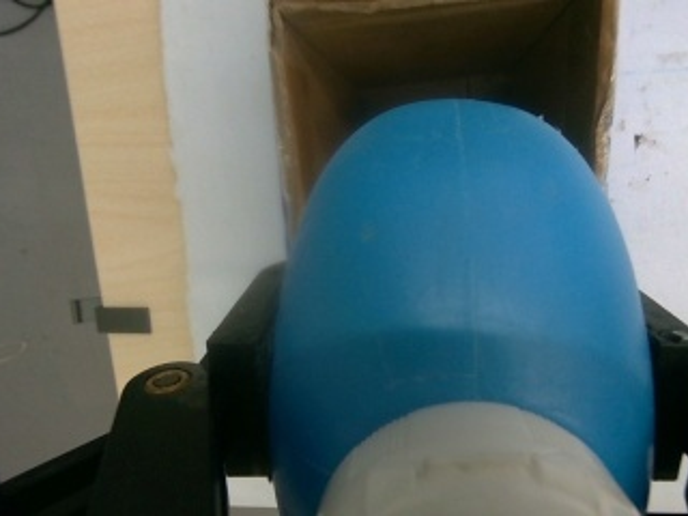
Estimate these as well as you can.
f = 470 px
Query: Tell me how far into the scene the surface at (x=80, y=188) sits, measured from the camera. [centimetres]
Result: ~106.8cm
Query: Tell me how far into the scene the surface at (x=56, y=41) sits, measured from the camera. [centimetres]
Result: ~103.4cm
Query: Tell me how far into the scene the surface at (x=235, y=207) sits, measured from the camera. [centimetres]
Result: ~33.4cm
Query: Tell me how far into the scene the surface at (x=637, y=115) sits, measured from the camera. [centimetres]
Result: ~27.0cm
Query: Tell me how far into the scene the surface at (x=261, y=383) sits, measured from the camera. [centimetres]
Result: ~7.6cm
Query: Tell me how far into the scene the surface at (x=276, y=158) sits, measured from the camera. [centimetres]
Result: ~32.2cm
